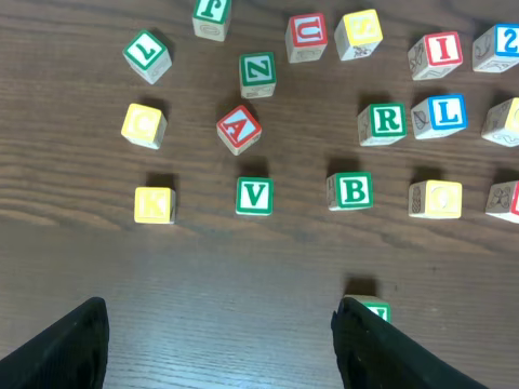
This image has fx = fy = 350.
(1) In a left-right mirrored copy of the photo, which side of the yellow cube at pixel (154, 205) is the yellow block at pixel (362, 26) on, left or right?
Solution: Left.
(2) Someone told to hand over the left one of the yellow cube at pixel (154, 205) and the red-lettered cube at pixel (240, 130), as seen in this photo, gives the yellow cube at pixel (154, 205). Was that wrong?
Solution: No.
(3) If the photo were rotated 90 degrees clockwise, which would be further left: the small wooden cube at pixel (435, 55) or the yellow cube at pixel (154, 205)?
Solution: The yellow cube.
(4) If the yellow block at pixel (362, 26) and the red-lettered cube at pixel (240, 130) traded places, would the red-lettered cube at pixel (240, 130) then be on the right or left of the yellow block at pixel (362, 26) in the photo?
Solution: Right.
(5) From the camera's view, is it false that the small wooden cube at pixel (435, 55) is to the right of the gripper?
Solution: No.
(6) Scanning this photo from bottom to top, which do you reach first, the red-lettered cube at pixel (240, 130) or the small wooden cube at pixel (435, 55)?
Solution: The red-lettered cube.
